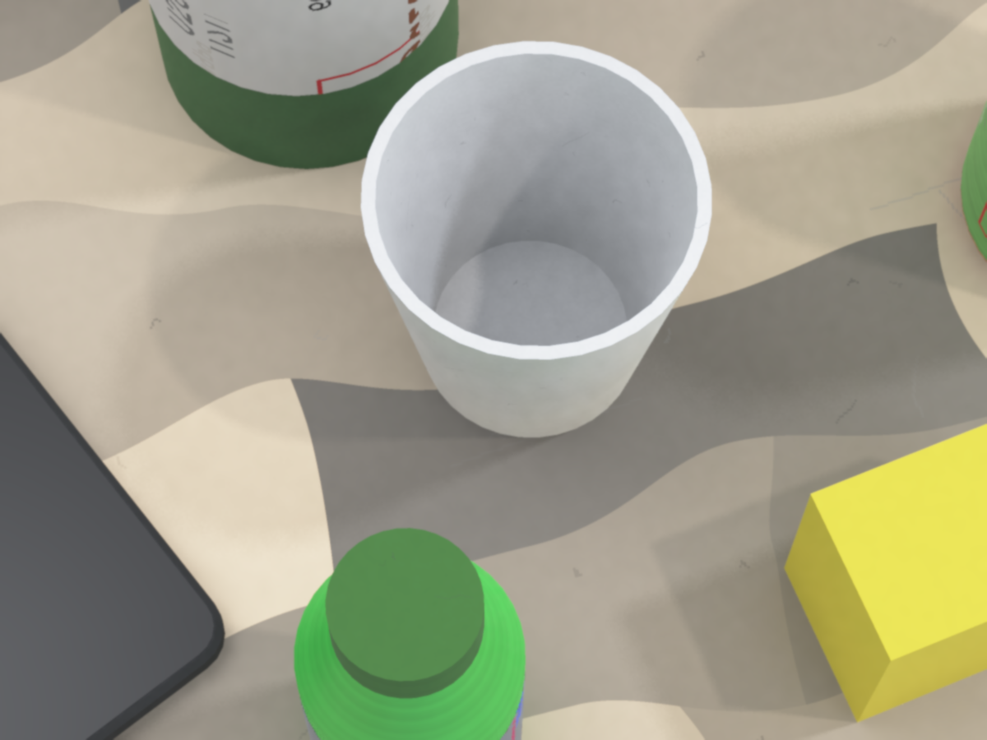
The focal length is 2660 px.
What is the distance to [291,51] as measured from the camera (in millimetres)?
607

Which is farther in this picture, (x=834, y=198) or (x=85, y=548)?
(x=834, y=198)

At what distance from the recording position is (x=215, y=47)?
61.4cm

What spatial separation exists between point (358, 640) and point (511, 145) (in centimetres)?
16.0

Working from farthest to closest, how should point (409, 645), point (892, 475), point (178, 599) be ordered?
1. point (178, 599)
2. point (892, 475)
3. point (409, 645)

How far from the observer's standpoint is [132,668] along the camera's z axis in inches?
23.97

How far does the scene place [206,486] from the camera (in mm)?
634

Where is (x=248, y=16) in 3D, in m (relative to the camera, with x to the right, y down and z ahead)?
(-0.055, -0.079, 0.594)

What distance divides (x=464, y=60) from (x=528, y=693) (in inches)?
5.79

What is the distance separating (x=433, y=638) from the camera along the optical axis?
1.633 ft

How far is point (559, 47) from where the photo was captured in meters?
0.59

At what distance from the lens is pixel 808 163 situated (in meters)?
0.67

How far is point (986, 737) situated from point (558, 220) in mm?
159

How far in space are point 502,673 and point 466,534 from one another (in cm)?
10.8

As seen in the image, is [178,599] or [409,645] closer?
[409,645]

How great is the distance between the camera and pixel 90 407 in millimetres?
641

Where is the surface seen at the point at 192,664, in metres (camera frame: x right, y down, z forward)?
(-0.069, 0.068, 0.610)
